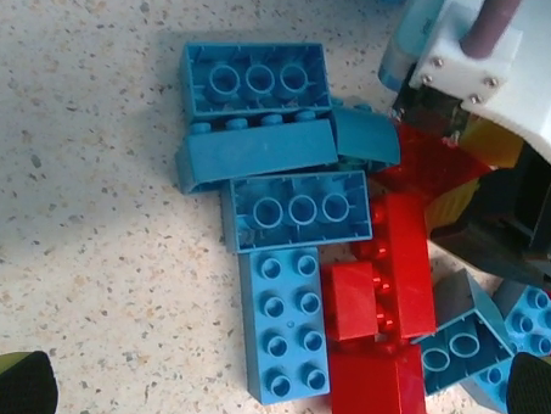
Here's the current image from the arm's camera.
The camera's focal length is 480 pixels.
Between the spot at pixel (x=248, y=72) and the spot at pixel (x=392, y=26), the one that lies farther from the camera is the spot at pixel (x=392, y=26).
The real-world distance between the spot at pixel (x=254, y=308) and the spot at pixel (x=248, y=72) is approximately one hundred two millimetres.
The photo places the spot at pixel (x=235, y=62) at a depth of two hundred fourteen millimetres.
The spot at pixel (x=404, y=390) is at a depth of one hundred ninety-six millimetres.
Between the spot at pixel (x=405, y=402) and the spot at pixel (x=235, y=62), the distance is one hundred sixty-four millimetres.
The spot at pixel (x=405, y=402) lies at roughly one hundred ninety-seven millimetres from the camera.
The Euclidean distance from the spot at pixel (x=392, y=26) to the spot at pixel (x=89, y=88) measures one hundred sixty-three millimetres.
